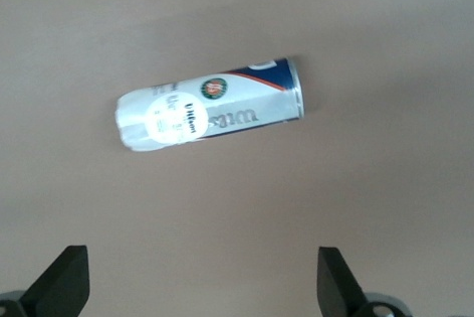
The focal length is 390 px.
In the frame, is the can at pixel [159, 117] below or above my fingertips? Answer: In the frame, the can at pixel [159, 117] is above the fingertips.
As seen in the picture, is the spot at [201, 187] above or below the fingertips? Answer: In the picture, the spot at [201, 187] is above the fingertips.
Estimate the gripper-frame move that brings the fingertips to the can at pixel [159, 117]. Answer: You'd move 6.8 cm to the left, 4.3 cm up and 27.9 cm forward.
